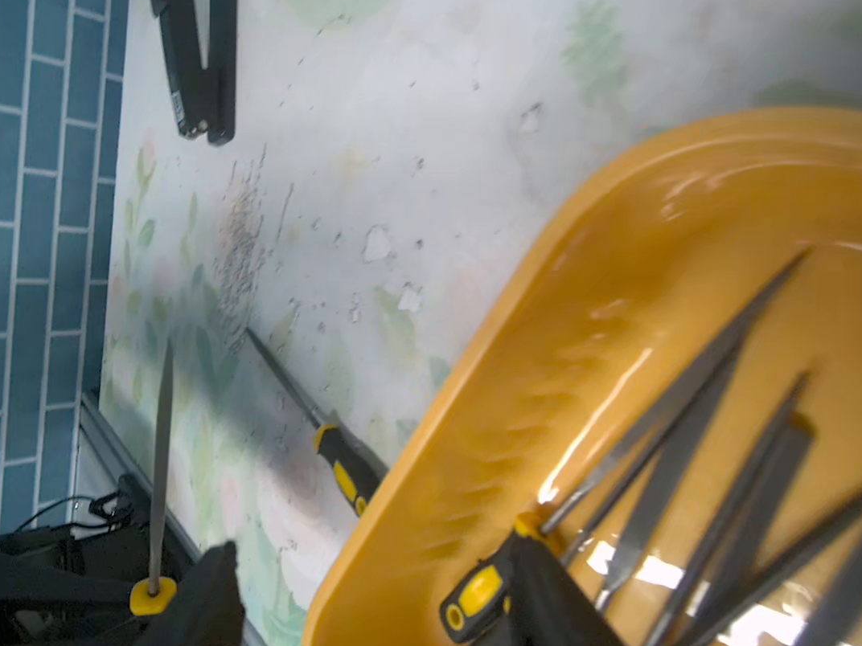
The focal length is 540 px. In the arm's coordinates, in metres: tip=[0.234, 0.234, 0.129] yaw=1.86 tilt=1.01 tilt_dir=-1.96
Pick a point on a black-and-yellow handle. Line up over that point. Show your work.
Black-and-yellow handle: pixel (360, 476)
Spot straight below the gripper: (650, 457)
Gap right in the image ≈ -0.137 m
Gap up in the image ≈ -0.036 m
Image right, in the arm's axes = (cos(yaw), sin(yaw)) = (cos(1.86), sin(1.86)) = (-0.285, 0.958)
Image up, in the arm's axes = (-sin(yaw), cos(yaw)) = (-0.958, -0.285)
Move = gap right × image right + gap up × image up = -0.137 × (-0.285, 0.958) + (-0.036) × (-0.958, -0.285) = (0.074, -0.121) m
Goal = tip + move = (0.234, 0.234) + (0.074, -0.121) = (0.308, 0.113) m
Length of the move = √(0.074² + (-0.121)²) = 0.142 m
Lined up before the move (within 0.02 m)? 0.142 ≥ 0.02, so no
